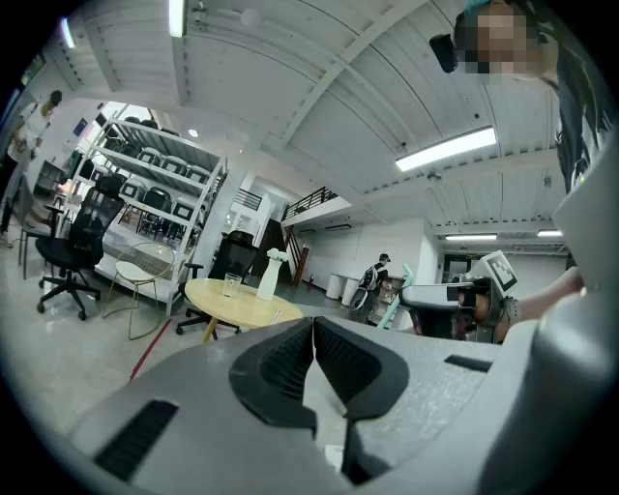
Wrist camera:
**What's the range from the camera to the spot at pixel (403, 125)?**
1.17 m

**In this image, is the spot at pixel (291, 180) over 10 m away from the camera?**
no

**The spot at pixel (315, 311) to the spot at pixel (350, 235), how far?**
2.93 m

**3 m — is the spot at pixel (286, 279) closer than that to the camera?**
no

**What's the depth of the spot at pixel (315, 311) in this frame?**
2.72 m

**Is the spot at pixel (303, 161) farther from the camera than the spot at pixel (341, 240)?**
no

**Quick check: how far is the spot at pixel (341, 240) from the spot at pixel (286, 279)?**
2.34 m

